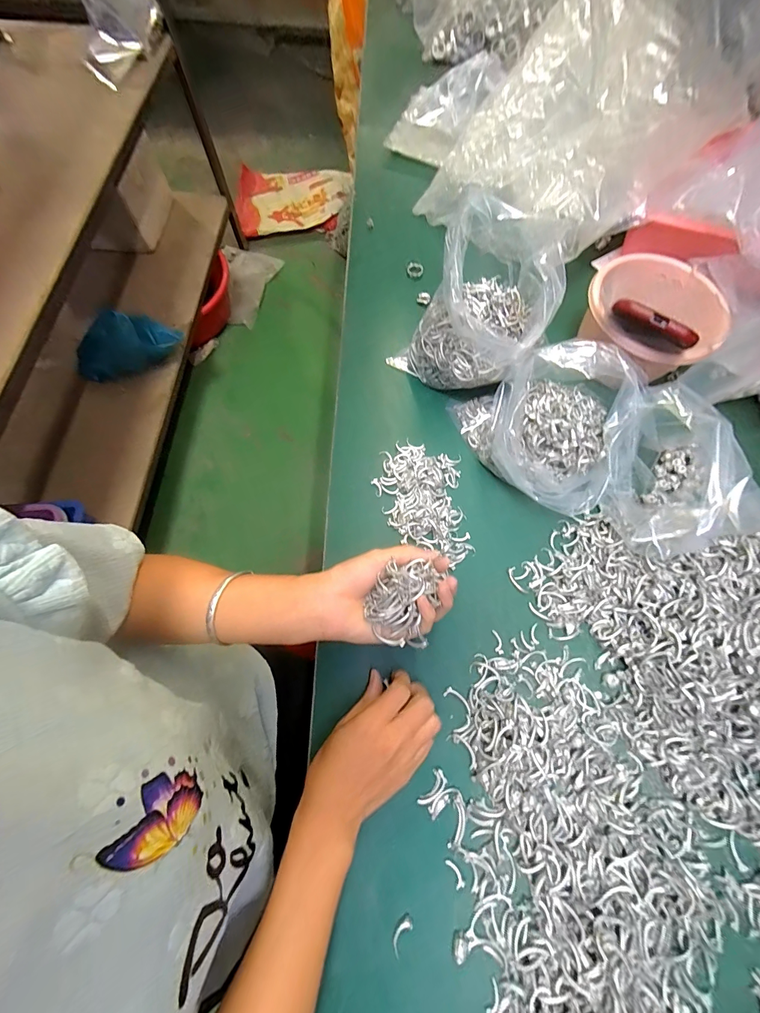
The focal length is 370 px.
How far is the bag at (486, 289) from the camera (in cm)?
39.6
